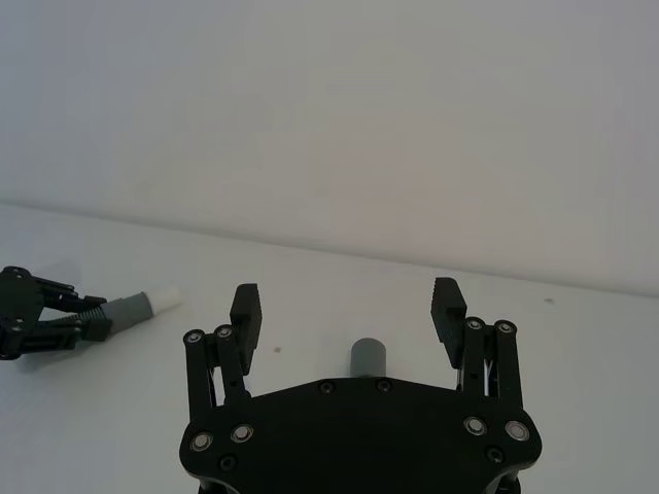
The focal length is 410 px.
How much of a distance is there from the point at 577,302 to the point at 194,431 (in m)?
0.388

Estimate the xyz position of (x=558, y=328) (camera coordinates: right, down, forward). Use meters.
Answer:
(0.199, 0.072, 0.351)

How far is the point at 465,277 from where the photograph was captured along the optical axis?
0.425 m

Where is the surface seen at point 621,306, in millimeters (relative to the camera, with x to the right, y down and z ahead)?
(274, 57, 379)

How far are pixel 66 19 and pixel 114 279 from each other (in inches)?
10.53

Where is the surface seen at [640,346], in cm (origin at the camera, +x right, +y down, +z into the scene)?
(25.6, 8.3, 33.1)

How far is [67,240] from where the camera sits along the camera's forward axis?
0.472m

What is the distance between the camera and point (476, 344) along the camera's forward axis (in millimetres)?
143

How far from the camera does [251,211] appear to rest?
473mm

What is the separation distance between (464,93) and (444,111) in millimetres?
22

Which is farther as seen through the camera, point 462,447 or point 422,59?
point 422,59

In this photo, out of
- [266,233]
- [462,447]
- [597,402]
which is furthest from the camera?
[266,233]

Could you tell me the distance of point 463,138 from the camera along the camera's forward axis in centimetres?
36.4

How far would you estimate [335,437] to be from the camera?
0.103 meters

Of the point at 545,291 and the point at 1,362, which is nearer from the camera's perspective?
the point at 1,362

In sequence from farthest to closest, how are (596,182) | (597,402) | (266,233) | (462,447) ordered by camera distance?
(266,233) → (596,182) → (597,402) → (462,447)

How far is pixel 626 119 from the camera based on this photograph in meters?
0.323

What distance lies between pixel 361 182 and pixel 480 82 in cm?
14.2

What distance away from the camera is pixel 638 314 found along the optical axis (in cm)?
36.8

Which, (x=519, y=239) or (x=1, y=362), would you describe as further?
(x=519, y=239)

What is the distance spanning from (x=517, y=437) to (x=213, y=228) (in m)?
0.451

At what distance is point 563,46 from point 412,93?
119 millimetres

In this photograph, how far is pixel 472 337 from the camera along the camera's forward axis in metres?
0.145
